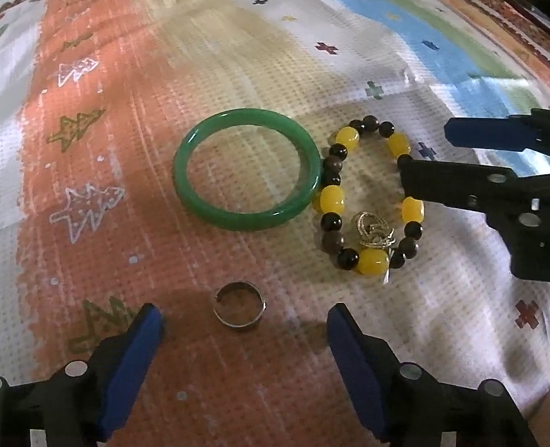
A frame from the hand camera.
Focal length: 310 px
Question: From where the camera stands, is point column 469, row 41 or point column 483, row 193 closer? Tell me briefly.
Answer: Point column 483, row 193 is the nearer one.

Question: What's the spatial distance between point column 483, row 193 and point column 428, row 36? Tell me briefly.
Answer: It comes to 28.5 cm.

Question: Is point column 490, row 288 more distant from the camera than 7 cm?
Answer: Yes.

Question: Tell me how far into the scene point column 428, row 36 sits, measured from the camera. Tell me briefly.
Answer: About 27.5 cm.

